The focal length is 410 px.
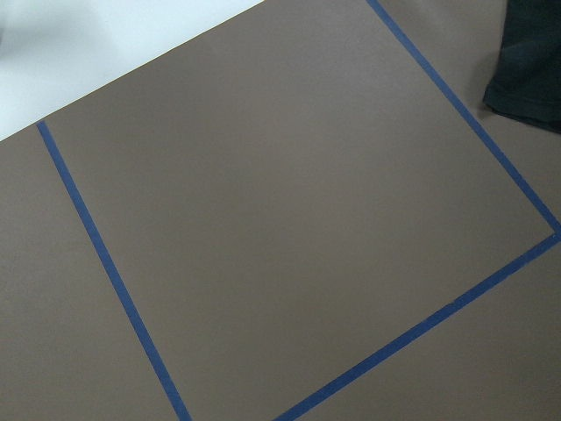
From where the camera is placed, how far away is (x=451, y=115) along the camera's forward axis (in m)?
0.44

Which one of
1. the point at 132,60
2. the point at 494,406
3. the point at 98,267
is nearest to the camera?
the point at 494,406

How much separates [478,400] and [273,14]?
46.1 centimetres

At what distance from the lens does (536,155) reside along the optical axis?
1.400ft

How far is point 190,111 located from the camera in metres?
0.45

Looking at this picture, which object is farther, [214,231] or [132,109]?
[132,109]

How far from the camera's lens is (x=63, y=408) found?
1.238ft

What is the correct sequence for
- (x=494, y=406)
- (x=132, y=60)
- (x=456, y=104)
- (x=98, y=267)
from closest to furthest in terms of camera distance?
(x=494, y=406) → (x=98, y=267) → (x=456, y=104) → (x=132, y=60)

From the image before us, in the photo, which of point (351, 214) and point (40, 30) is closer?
point (351, 214)

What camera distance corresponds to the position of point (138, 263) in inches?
16.15

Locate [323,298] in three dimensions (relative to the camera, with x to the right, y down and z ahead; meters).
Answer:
(0.042, 0.083, 0.396)

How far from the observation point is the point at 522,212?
41.1 centimetres

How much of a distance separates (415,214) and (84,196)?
345mm

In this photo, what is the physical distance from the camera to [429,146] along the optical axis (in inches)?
17.06

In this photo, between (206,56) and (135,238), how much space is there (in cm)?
22.2

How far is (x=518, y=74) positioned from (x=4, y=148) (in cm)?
56.8

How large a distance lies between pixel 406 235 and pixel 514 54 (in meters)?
0.24

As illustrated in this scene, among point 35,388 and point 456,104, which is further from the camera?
point 456,104

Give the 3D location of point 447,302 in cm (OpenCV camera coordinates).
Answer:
(16.0, 8.6, 39.1)

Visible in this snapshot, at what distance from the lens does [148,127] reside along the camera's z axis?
449mm

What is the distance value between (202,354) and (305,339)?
9.8 centimetres

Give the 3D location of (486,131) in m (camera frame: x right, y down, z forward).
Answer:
(0.219, -0.087, 0.436)

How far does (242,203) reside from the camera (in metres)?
0.42
